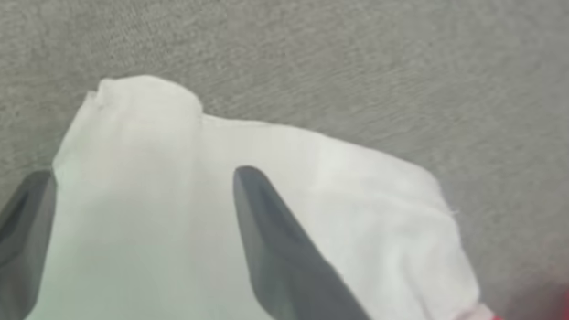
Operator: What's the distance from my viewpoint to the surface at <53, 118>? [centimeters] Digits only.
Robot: 13
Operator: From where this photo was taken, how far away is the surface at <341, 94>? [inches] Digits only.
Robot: 7
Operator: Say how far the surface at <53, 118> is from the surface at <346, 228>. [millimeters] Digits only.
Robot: 99
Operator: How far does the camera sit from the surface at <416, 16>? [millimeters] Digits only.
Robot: 190
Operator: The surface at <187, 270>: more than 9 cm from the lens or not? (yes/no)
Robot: yes
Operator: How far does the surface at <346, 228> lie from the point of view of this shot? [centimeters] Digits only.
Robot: 15
